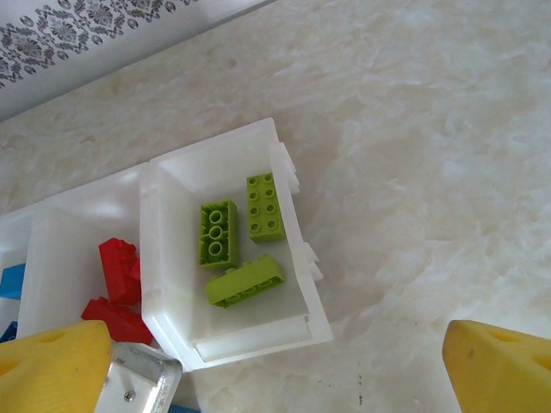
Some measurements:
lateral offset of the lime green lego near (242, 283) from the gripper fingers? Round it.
3 centimeters left.
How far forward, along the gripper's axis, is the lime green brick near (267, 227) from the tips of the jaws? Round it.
Approx. 20 centimeters.
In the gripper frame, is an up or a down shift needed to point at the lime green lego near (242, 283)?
Go down.
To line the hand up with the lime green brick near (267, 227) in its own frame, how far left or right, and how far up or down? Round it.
1 centimeter left; 8 centimeters down.
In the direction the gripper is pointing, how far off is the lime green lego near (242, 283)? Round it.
Approx. 16 centimeters.
